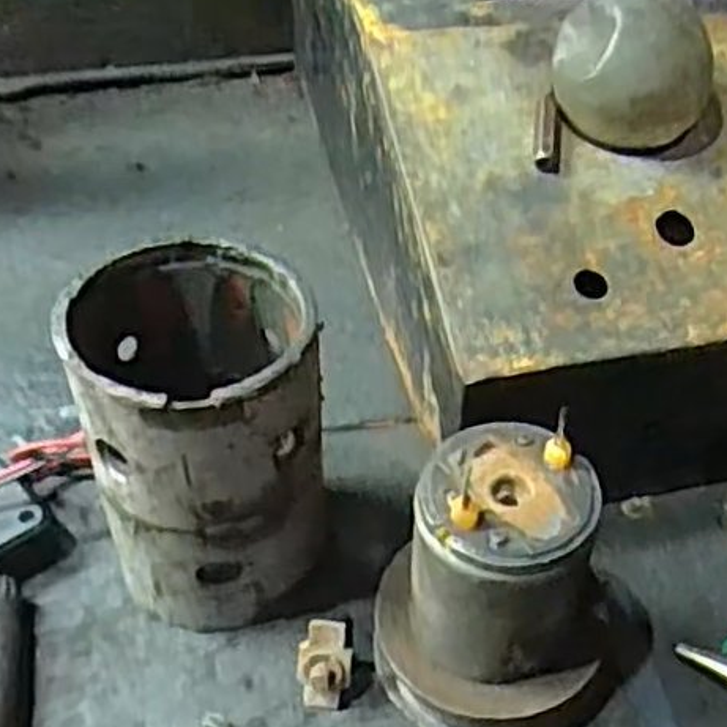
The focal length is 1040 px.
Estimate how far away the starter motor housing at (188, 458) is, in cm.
31.8
